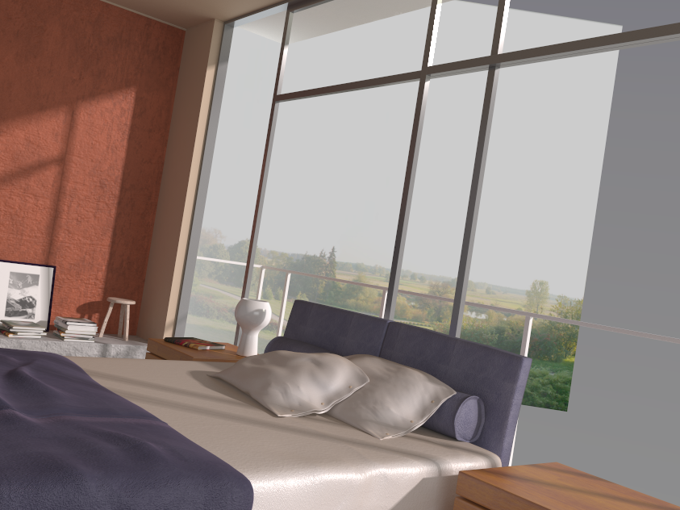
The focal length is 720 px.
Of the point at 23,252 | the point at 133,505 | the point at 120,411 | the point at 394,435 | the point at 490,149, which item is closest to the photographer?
the point at 133,505

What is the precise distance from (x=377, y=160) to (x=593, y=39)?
19989 millimetres

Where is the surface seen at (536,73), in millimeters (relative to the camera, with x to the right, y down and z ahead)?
(6423, -5935, 23053)

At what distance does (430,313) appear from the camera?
23.0 meters

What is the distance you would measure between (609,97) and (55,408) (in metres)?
23.5

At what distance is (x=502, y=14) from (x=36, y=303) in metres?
4.43

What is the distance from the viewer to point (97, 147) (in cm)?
633

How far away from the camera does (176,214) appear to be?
20.9 ft

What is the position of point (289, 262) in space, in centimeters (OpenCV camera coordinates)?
(-163, 25, 2319)

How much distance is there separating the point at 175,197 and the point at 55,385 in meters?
3.90

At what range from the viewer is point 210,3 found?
5.91m

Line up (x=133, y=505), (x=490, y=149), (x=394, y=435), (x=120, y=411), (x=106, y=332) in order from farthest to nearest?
1. (x=490, y=149)
2. (x=106, y=332)
3. (x=394, y=435)
4. (x=120, y=411)
5. (x=133, y=505)

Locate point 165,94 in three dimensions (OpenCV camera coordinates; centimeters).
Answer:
(-161, -149, 667)

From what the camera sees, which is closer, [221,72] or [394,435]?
[394,435]

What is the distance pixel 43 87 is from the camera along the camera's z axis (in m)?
6.03

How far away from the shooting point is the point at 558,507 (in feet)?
7.08

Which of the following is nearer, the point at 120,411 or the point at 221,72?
the point at 120,411

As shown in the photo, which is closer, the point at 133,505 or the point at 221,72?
the point at 133,505

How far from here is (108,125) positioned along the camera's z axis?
6.38 metres

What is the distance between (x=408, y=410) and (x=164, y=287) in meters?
3.93

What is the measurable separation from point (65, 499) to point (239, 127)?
22303 millimetres

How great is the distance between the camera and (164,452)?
2.02 metres

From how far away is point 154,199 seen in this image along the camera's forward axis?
21.9ft
